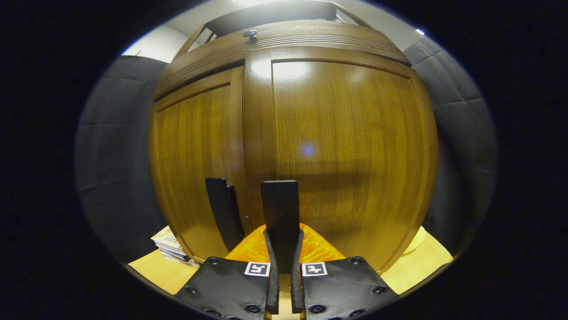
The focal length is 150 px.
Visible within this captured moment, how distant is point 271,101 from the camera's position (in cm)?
13.9

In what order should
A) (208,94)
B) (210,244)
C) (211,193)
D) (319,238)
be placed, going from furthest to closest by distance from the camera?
(210,244)
(208,94)
(211,193)
(319,238)

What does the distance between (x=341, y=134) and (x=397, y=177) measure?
9.4 cm

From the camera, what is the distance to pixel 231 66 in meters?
0.154

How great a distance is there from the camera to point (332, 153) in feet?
0.462

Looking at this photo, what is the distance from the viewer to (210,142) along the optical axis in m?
0.170

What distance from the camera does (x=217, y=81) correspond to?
0.160m

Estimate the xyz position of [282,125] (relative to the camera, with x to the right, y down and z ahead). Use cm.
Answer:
(-0.2, -4.5, 14.2)

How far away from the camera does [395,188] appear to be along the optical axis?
134 mm

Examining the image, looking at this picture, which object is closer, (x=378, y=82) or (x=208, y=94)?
(x=378, y=82)

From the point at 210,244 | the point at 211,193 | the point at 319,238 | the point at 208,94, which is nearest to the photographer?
the point at 319,238

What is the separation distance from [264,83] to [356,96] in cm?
10.4

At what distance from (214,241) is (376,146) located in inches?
11.86

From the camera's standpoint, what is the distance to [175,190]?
0.199m

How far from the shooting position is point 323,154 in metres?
0.142

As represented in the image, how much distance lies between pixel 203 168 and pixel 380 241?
0.941 ft

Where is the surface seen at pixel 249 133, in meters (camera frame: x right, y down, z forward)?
(-0.038, -0.036, 0.146)

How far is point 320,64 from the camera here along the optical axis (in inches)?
4.91

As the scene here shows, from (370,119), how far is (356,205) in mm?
112

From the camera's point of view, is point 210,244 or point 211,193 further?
point 210,244

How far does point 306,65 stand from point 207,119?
15.4cm

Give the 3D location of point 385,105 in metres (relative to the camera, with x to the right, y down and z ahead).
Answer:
(0.116, -0.076, 0.121)
